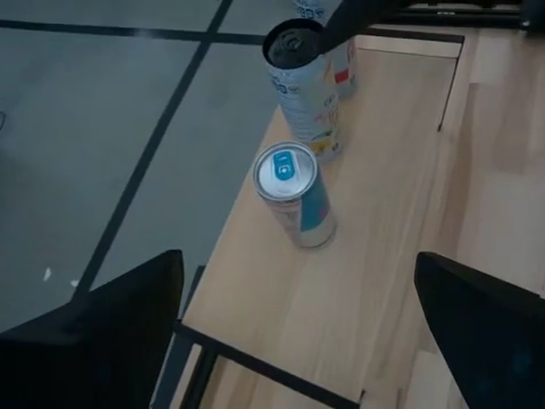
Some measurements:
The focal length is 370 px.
**If fog creeps into the image from the top edge, which of the pale can seen at [345, 80] or the blue-tab can seen at [287, 177] is swallowed first?**
the pale can

**If a grayscale depth render shows close things white and distant things black, which would be whiter, the pale can seen at [345, 80] or the blue-tab can seen at [287, 177]?**
the blue-tab can

